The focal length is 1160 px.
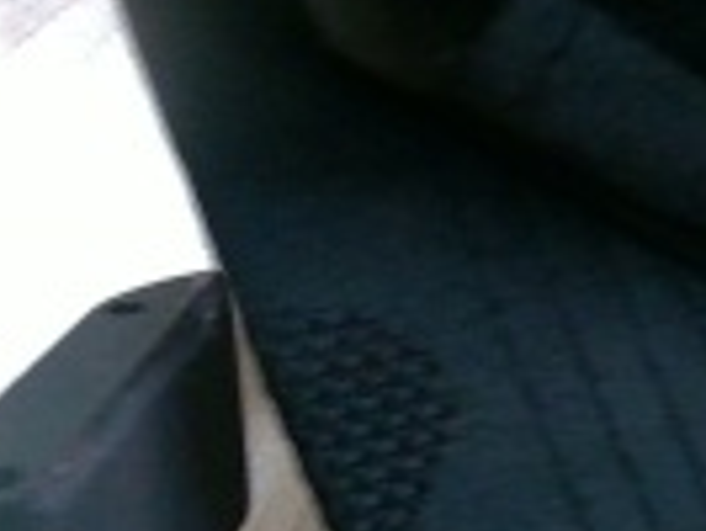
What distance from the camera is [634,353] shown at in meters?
0.107

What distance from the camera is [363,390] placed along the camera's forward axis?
0.109m

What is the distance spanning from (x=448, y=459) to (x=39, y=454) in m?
0.047

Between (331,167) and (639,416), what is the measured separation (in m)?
0.037

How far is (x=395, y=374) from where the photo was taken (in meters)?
0.108

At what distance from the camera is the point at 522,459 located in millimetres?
108

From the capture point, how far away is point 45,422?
0.245 feet

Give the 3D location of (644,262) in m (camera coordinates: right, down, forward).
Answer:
(0.028, 0.000, 0.106)

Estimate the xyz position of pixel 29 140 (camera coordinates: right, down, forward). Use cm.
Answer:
(-5.1, -2.0, 19.4)

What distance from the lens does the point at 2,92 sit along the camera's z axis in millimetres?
198

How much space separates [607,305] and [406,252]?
2.0 cm

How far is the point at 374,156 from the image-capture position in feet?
0.352

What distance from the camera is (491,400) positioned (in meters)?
0.108

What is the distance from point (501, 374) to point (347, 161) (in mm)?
24

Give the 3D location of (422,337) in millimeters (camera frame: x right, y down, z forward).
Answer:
(7, 7, 108)

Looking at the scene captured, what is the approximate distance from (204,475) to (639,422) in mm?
42

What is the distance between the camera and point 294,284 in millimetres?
109
